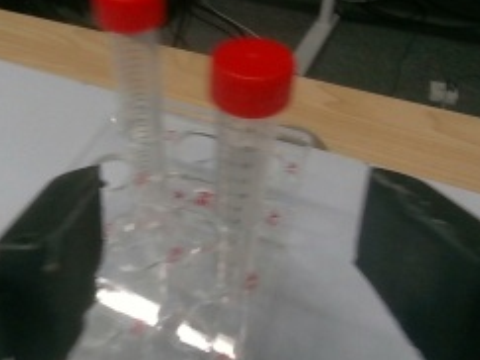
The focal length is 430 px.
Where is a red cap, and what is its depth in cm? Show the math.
Location: (251, 60)
Edges: (212, 78), (291, 78)
Apparent size = 291 - 212 = 79 px
True size ~ 1.8 cm
Depth = focal length * true size / apparent size = 430 * 1.8 / 79 = 9.8 cm
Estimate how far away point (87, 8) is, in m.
1.475
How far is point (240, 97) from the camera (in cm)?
9.9
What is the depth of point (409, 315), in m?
0.078
